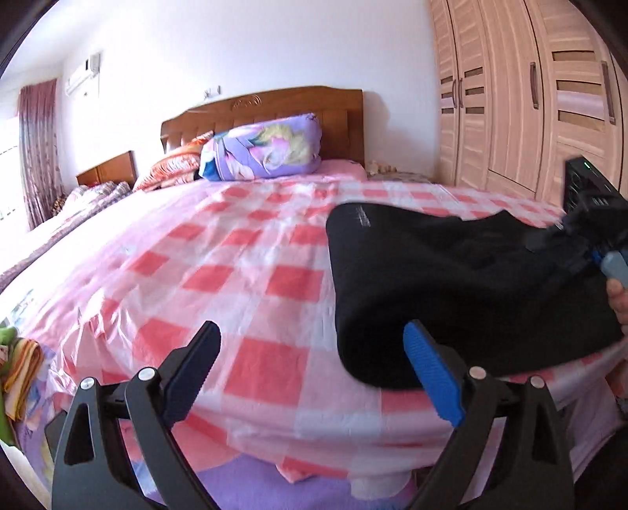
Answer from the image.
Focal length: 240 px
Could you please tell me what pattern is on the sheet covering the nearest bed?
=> Pink and white checks
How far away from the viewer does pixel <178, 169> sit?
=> 1298 mm from the camera.
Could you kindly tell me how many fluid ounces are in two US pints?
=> 32 fluid ounces
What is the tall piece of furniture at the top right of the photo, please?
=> A wooden wardrobe
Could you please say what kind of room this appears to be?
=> A bedroom
